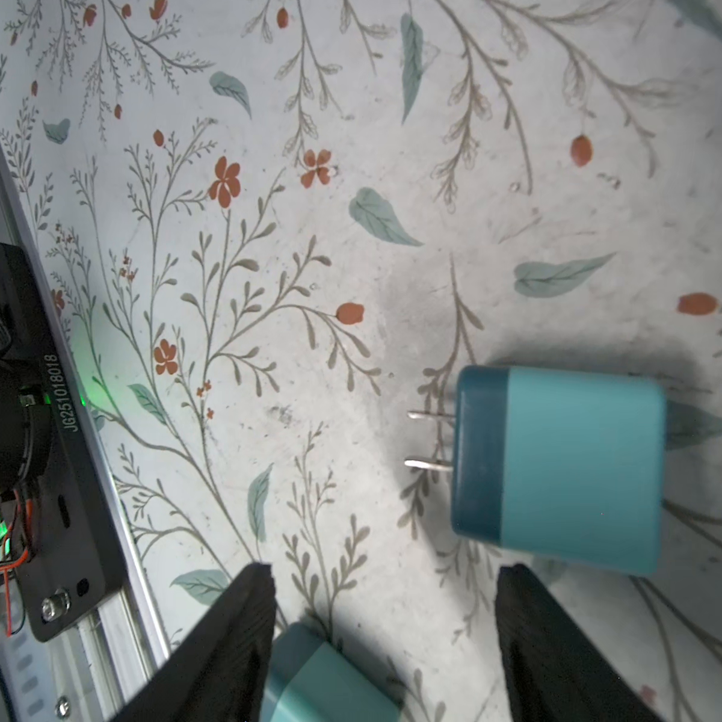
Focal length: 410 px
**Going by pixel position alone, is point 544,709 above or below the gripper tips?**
below

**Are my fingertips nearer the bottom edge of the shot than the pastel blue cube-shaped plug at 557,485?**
yes

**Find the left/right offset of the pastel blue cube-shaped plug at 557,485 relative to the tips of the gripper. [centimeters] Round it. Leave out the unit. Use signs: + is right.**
4

